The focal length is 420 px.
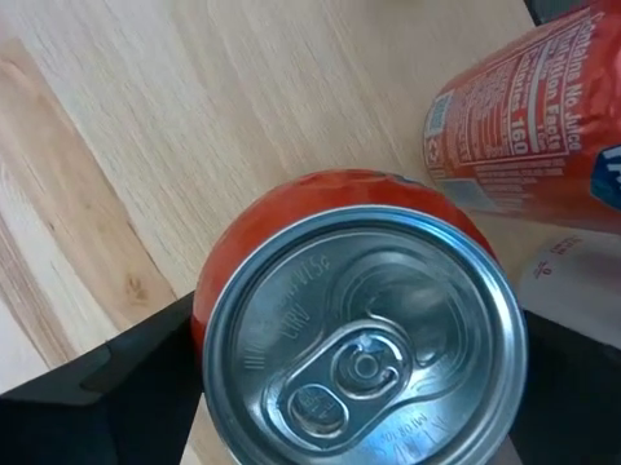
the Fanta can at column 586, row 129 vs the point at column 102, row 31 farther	the point at column 102, row 31
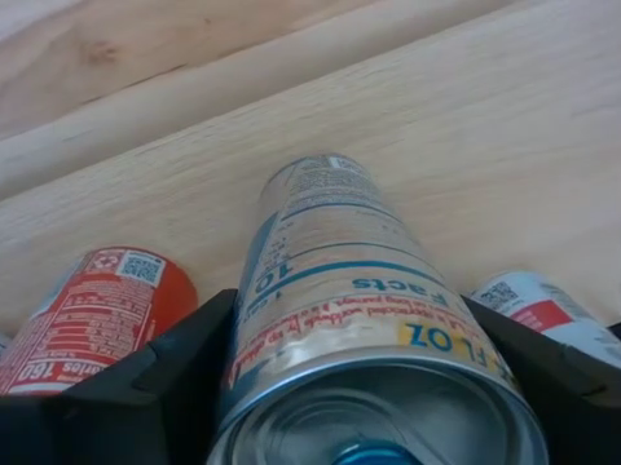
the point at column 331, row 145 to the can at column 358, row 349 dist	0.133 meters
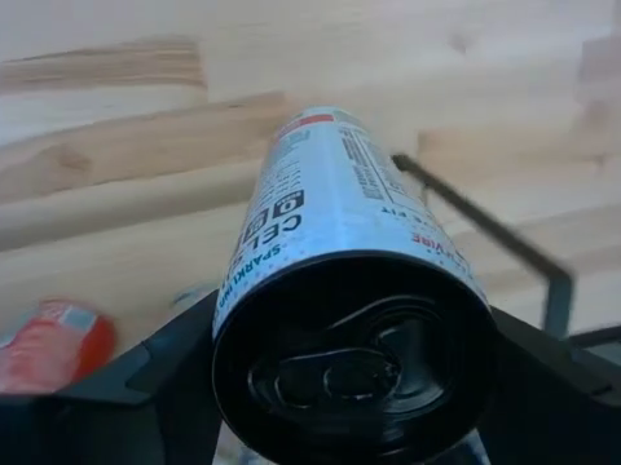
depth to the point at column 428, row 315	0.075 meters
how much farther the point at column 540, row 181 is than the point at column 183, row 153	0.050 meters
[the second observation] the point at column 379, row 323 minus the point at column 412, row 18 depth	-0.140 meters
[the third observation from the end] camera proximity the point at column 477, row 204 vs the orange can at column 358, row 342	the orange can at column 358, row 342
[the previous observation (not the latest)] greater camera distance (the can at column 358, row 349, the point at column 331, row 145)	the point at column 331, row 145
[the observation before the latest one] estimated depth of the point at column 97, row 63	0.196 meters
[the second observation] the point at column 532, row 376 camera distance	0.071 meters
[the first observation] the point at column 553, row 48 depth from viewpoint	0.097 meters
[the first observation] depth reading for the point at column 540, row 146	0.100 meters
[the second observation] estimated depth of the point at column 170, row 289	0.176 meters
